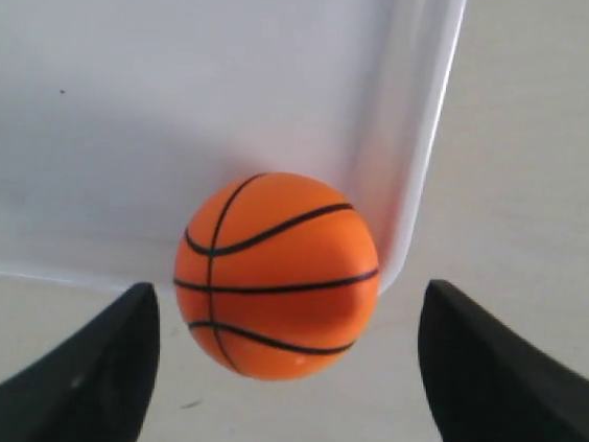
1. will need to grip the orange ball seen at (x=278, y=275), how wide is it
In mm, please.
Roughly 55 mm.
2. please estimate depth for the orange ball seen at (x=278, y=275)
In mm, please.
Roughly 127 mm.
